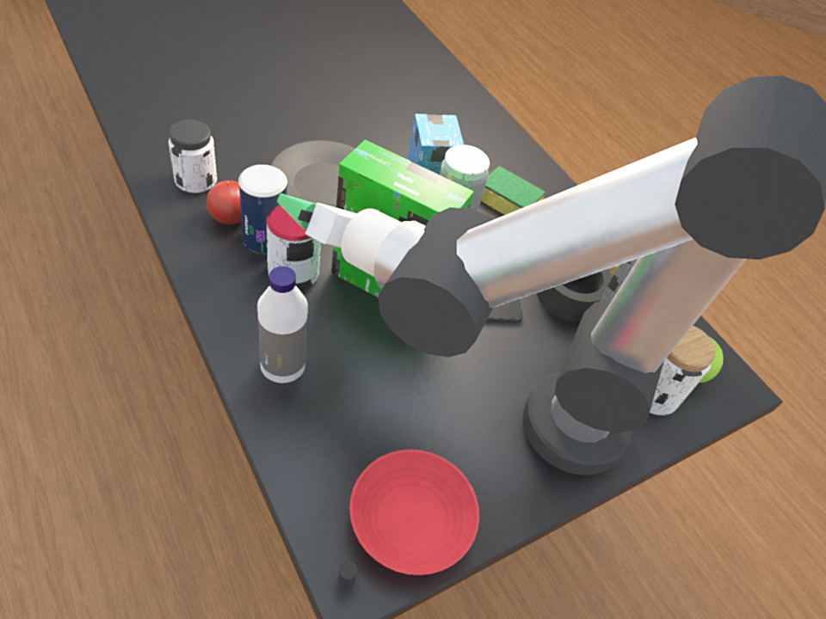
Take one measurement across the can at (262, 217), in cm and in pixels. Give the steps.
Physical span ≈ 13.0 cm
Edges: (262, 165), (262, 253)
Apparent span = 253 - 165 = 88 px
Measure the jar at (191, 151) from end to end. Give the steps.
Physical span ≈ 11.0 cm
Edges: (188, 119), (195, 192)
Apparent span = √((195 - 188)² + (192 - 119)²) = 73 px
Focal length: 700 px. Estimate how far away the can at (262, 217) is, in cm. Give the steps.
Depth = focal length · physical span / apparent span = 700 · 13.0 / 88 = 103.4 cm
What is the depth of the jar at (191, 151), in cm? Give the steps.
Depth = focal length · physical span / apparent span = 700 · 11.0 / 73 = 105.5 cm
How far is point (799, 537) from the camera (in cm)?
158.3
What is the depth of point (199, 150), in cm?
104.9
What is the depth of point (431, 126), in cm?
110.2
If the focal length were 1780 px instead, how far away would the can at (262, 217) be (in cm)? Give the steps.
Depth = focal length · physical span / apparent span = 1780 · 13.0 / 88 = 263.0 cm
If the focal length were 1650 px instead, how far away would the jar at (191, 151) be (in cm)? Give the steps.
Depth = focal length · physical span / apparent span = 1650 · 11.0 / 73 = 248.6 cm
